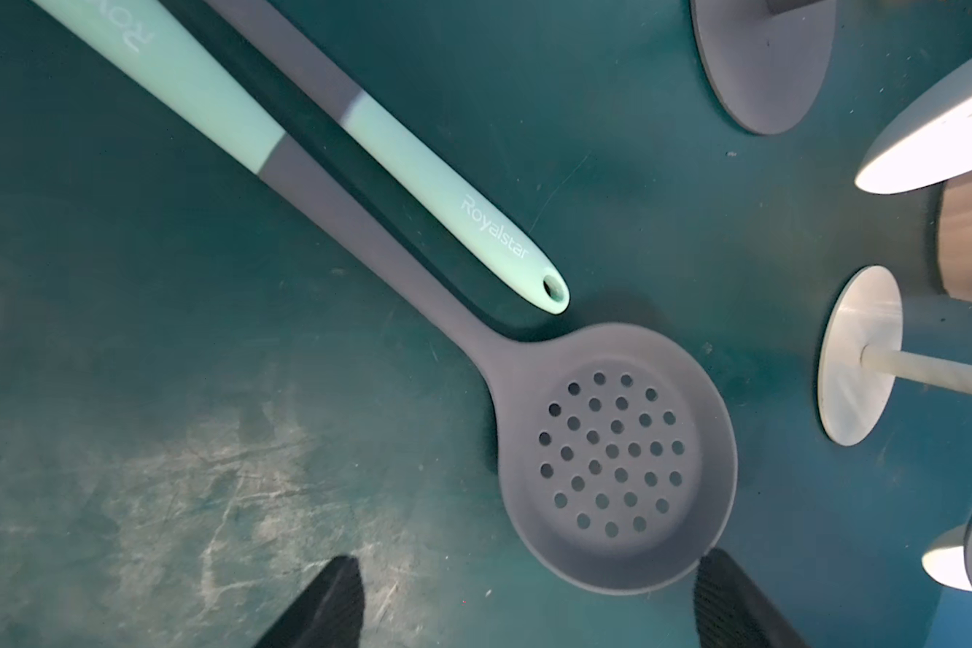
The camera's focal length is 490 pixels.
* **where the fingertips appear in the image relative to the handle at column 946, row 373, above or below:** Below
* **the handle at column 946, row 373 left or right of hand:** Right
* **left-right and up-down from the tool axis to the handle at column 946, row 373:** 30.1 cm to the right, 12.3 cm down
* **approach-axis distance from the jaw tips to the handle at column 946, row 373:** 22.3 cm
